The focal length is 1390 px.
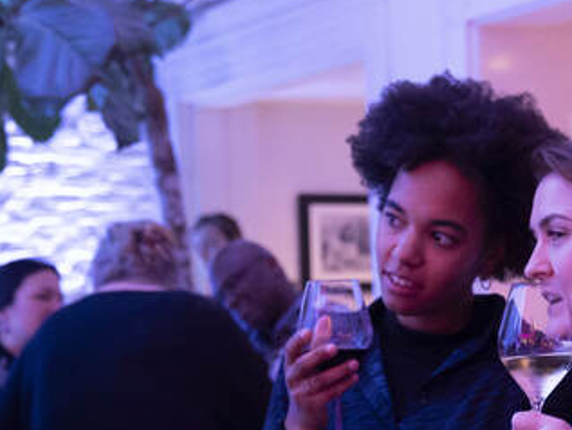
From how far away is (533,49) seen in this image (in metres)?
3.98

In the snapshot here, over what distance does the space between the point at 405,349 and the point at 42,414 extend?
117 centimetres

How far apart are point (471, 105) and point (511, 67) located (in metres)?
2.12

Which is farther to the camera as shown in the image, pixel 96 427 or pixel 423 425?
pixel 96 427

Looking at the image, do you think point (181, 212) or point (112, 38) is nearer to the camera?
point (112, 38)

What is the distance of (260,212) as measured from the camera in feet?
18.3

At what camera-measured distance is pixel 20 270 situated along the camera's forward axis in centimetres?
363

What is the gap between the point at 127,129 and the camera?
14.2 feet

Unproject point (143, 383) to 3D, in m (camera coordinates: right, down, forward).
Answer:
(-0.28, 0.33, 2.72)

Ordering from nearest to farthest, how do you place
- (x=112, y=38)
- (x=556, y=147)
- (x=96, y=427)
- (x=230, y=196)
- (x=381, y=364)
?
(x=556, y=147)
(x=381, y=364)
(x=96, y=427)
(x=112, y=38)
(x=230, y=196)

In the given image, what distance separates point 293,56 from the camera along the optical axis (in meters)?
4.64

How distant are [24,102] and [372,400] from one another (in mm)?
2814

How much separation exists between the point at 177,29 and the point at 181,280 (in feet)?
3.12

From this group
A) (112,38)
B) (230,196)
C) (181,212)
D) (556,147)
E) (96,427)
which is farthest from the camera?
(230,196)

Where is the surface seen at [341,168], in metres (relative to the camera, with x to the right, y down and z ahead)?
(0.23, -0.19, 5.84)

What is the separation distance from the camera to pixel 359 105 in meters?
5.77

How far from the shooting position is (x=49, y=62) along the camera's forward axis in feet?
12.6

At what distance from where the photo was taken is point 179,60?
5.32 m

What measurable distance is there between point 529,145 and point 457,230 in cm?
17

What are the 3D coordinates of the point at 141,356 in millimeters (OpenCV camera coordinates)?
(-287, 281, 2737)

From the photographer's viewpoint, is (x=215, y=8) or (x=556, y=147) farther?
(x=215, y=8)

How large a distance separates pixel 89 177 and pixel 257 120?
2.52 feet

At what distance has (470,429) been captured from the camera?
65.4 inches
